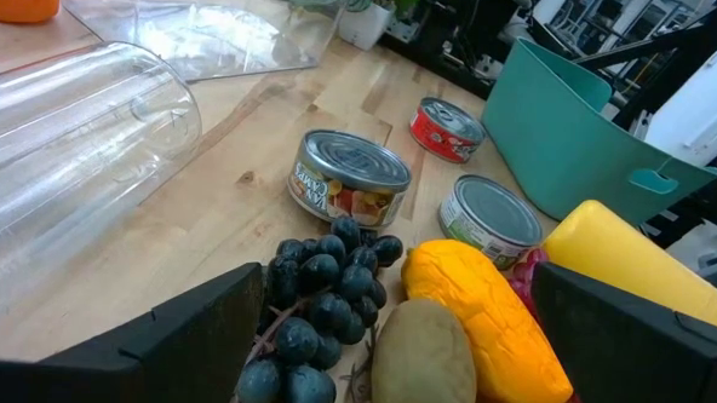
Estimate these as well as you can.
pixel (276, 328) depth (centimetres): 17
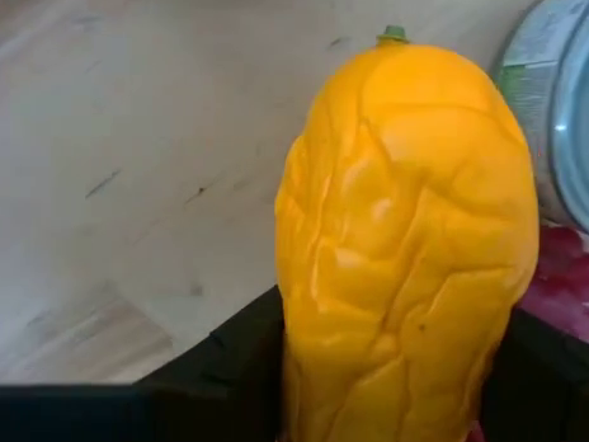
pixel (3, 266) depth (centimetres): 12
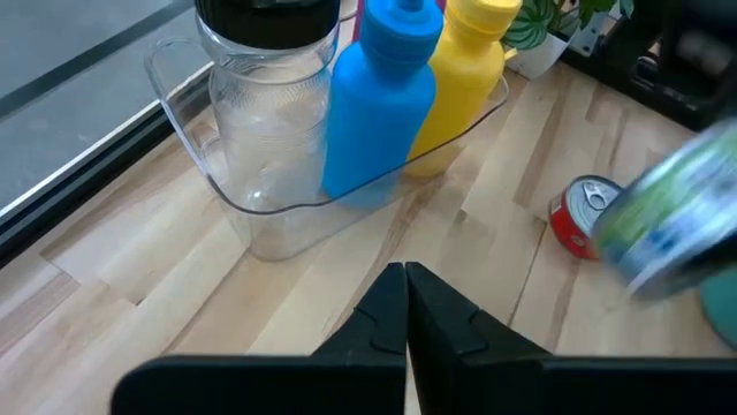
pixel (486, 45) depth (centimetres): 26
